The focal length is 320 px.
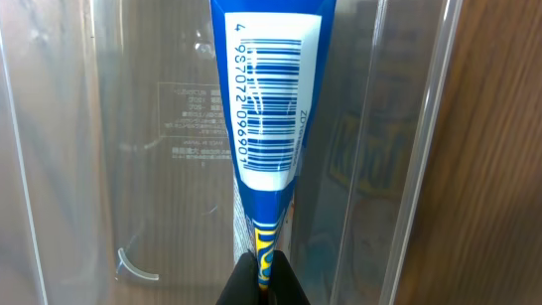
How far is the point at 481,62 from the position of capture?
0.673ft

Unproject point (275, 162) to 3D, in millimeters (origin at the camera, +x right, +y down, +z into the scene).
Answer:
(1, 2, 77)

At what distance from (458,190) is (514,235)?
0.073 m

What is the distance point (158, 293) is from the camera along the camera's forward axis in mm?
208

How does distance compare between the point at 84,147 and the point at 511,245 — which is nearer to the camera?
the point at 84,147

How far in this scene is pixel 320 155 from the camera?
20.0 cm

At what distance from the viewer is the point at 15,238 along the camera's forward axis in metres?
0.180

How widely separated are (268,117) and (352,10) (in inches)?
5.24

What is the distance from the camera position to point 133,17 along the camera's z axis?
160 mm

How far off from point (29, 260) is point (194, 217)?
0.100 m

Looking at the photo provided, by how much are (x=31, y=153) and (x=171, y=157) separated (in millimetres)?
73

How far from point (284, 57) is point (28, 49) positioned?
151 millimetres

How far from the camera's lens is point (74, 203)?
0.181 meters

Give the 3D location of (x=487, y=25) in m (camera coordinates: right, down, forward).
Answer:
(0.132, -0.077, 0.199)

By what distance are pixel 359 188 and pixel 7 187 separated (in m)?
0.207

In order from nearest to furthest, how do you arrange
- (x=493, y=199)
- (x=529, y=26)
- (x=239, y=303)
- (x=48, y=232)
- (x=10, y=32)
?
(x=239, y=303), (x=10, y=32), (x=48, y=232), (x=529, y=26), (x=493, y=199)

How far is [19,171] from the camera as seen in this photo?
170 mm

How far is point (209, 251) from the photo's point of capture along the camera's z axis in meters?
0.206

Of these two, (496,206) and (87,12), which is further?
(496,206)

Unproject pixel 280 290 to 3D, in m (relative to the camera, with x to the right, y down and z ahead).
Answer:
(0.002, 0.030, 0.070)

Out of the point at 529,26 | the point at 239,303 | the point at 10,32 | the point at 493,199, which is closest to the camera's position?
the point at 239,303

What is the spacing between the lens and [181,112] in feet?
0.584
